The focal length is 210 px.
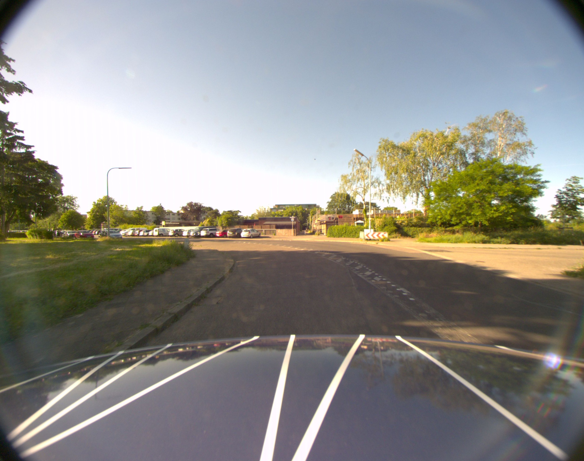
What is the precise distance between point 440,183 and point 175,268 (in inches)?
818

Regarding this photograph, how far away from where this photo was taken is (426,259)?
394 inches

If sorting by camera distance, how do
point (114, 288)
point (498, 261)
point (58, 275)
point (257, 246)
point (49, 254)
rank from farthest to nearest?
point (257, 246) → point (49, 254) → point (498, 261) → point (58, 275) → point (114, 288)

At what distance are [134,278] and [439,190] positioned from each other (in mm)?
20539

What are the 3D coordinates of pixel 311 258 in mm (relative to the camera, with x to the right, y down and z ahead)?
(910, 1298, 10137)

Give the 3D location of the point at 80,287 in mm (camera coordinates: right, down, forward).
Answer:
(-4639, 1185, 4485)

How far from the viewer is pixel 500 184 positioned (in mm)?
15013

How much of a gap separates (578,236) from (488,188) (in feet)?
27.3

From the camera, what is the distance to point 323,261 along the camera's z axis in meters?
9.38

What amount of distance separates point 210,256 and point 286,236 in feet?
74.4

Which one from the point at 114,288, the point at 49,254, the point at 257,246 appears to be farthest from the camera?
the point at 257,246

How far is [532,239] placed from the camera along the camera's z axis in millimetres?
14803

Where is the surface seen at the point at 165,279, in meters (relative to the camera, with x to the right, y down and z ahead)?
(-4.07, 1.47, 6.55)

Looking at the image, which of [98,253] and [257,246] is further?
[257,246]

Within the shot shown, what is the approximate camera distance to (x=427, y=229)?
22852mm

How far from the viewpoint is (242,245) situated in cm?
1868

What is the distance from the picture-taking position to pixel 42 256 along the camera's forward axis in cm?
1061

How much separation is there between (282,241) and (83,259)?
17.0 m

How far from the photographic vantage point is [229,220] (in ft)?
134

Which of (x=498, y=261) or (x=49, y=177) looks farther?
(x=49, y=177)

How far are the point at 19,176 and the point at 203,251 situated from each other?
33.7 m

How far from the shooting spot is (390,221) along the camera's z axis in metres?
24.0
